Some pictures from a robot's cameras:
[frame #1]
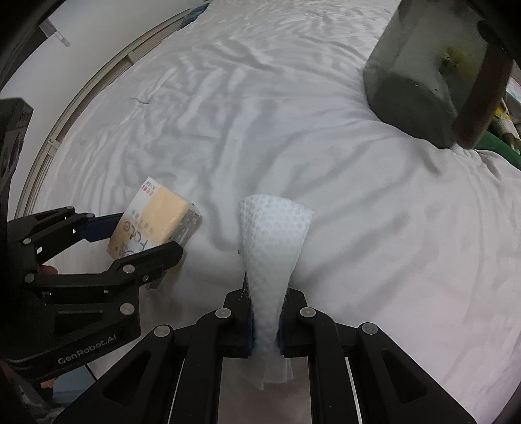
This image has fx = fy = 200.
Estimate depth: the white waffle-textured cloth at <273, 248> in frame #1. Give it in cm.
9.3
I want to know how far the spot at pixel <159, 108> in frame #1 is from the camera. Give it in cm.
21.1
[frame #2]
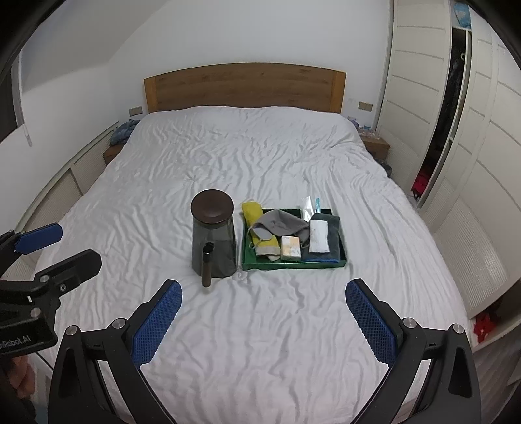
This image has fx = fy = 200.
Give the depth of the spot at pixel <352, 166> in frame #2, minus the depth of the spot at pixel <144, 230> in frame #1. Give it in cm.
87.3
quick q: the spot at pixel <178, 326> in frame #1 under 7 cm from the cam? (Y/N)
N
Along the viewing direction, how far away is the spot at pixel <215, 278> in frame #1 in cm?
12.3
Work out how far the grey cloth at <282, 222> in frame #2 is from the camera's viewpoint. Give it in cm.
66.5
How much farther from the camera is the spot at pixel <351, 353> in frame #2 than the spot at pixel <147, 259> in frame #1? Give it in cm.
27.2
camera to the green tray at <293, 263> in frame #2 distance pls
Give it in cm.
55.2
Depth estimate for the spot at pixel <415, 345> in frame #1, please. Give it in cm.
7.6
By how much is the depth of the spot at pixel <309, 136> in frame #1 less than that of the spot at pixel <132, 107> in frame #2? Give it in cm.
150.4
